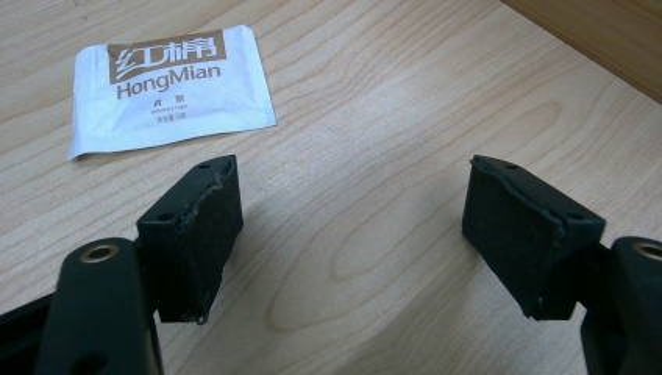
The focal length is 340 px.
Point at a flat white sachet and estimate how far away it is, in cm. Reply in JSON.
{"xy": [167, 85], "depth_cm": 11.9}
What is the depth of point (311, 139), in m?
0.115
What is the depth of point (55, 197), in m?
0.105
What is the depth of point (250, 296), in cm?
9.3
